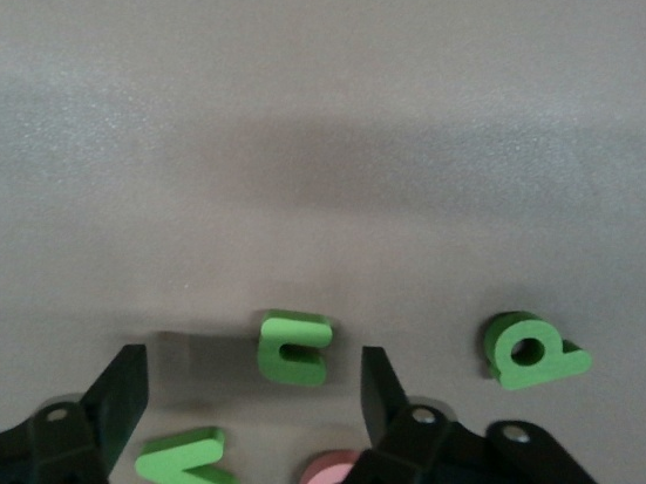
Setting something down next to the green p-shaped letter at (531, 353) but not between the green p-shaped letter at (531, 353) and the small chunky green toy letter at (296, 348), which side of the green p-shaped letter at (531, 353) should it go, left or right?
Right

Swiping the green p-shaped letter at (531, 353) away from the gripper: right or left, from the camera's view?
Right

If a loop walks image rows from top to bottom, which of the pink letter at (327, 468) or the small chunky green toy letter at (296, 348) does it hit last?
The pink letter

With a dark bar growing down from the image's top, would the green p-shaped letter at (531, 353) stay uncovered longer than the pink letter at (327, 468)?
No

